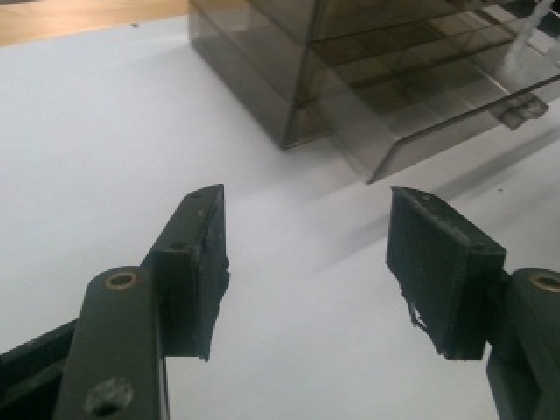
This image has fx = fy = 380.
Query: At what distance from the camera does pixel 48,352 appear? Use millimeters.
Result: 64 mm
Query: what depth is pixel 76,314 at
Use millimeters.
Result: 162 mm
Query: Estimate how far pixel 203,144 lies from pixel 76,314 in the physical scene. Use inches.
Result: 4.8 in
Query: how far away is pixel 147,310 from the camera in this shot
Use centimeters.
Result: 6.1 cm
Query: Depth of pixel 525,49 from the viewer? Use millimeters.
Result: 302 mm
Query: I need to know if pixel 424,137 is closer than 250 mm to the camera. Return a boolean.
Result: True
